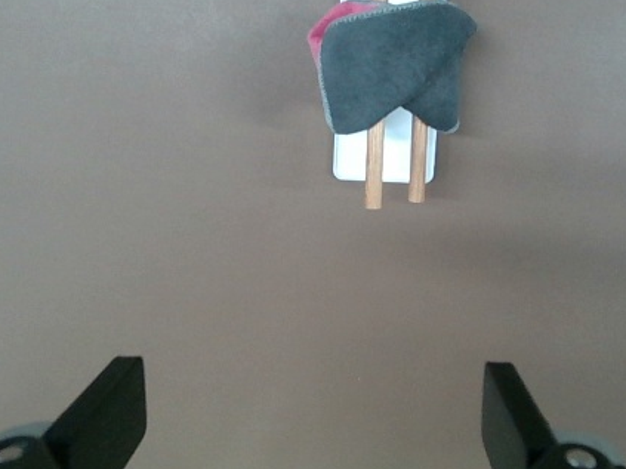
**Which way to the grey cloth near (392, 55) from the tool tip, left or right?**
right

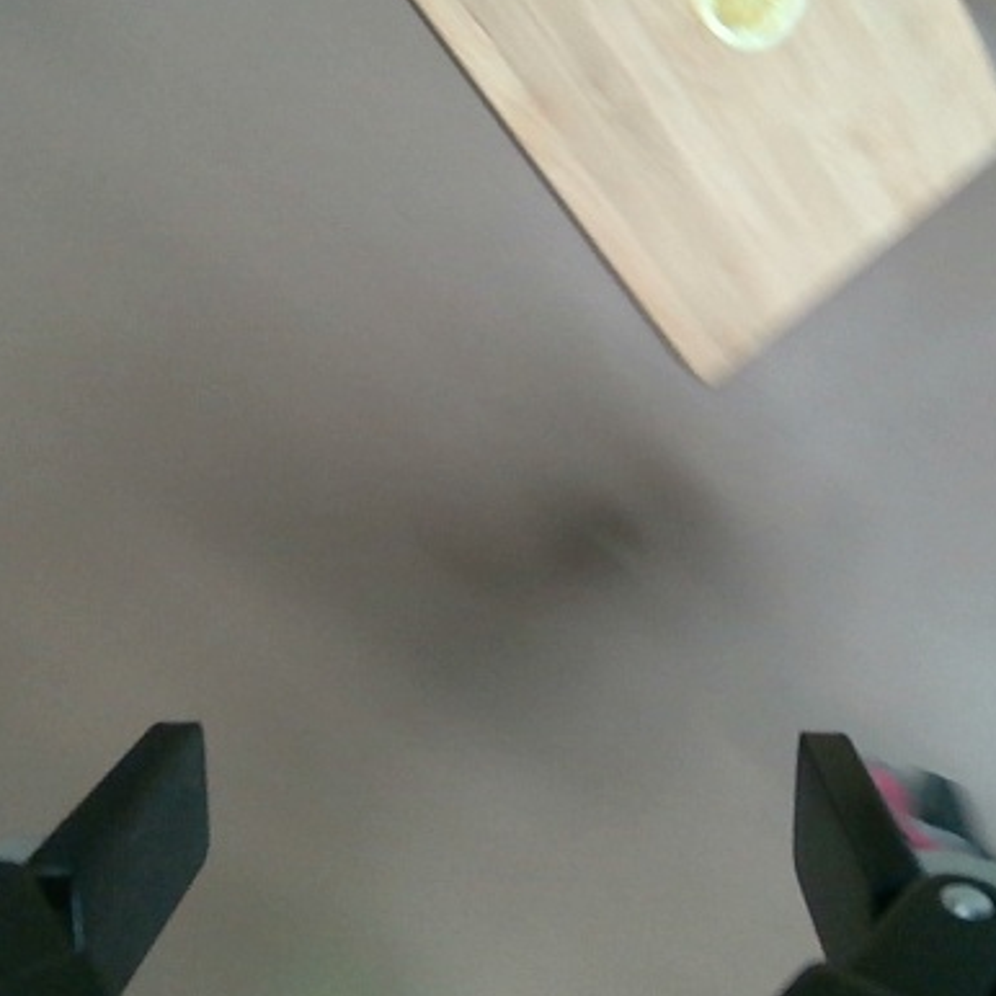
**Which way to the cutting board near (739, 179) from the tool tip, left or right?**
right

